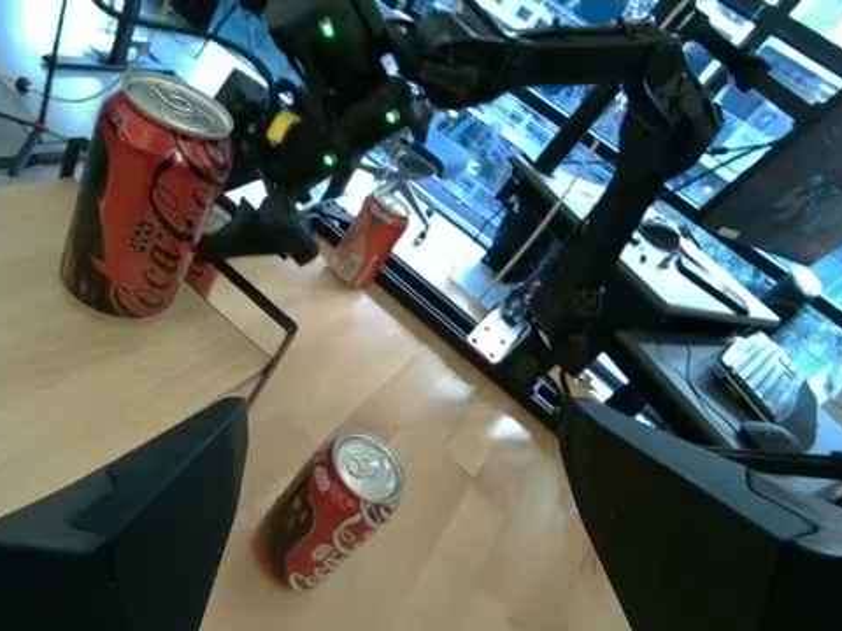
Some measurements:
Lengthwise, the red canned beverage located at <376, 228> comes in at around 12.3 centimeters.
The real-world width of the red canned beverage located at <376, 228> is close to 6.3 centimeters.
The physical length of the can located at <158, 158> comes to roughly 12.8 centimeters.
